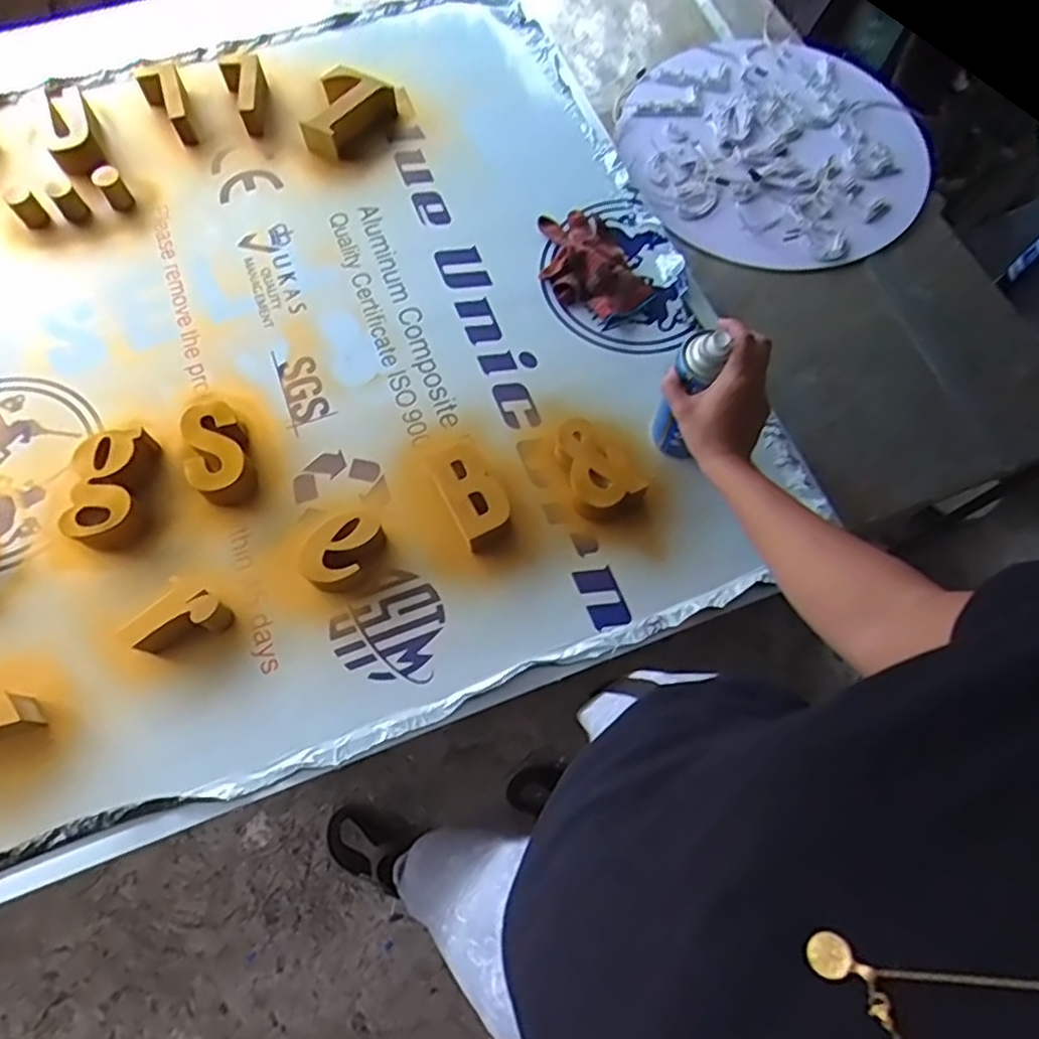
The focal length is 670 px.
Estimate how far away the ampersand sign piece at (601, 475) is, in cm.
75.3
